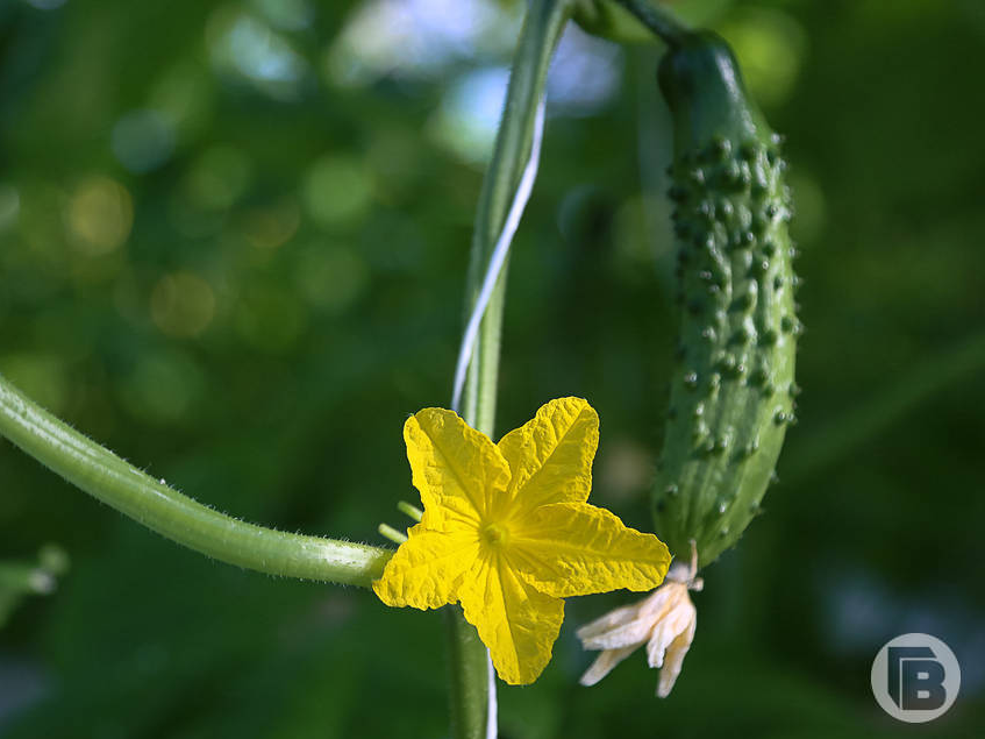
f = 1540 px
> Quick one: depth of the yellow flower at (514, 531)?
approx. 0.258 m
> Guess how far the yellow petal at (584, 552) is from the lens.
approx. 0.254 m
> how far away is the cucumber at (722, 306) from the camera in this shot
approx. 0.303 m
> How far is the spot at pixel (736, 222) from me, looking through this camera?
approx. 0.310 m
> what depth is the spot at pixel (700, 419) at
approx. 0.295 m
